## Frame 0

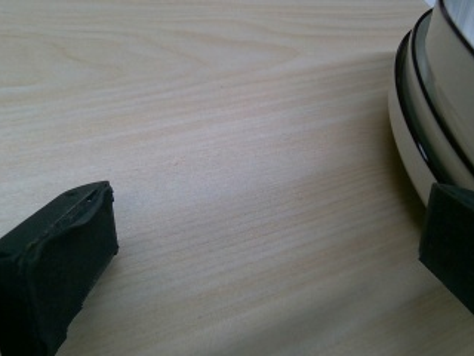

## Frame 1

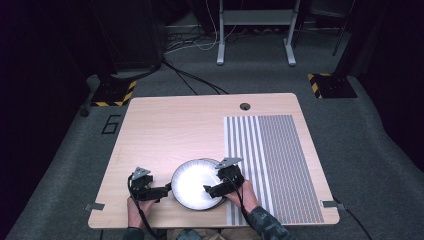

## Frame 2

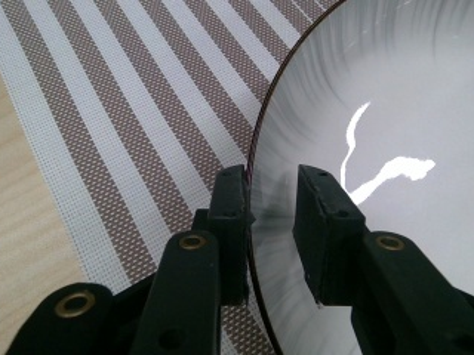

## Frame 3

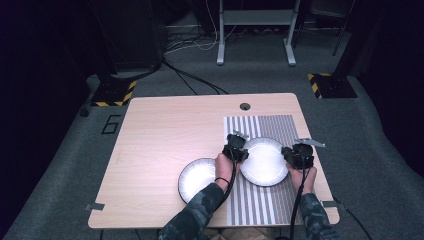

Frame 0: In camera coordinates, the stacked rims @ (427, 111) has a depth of 0.115m.
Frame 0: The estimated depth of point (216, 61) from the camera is 0.161m.
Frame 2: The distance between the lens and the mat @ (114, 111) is 0.157m.
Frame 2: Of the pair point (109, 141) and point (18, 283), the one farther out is point (109, 141).
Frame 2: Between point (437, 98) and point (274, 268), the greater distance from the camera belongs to point (437, 98).
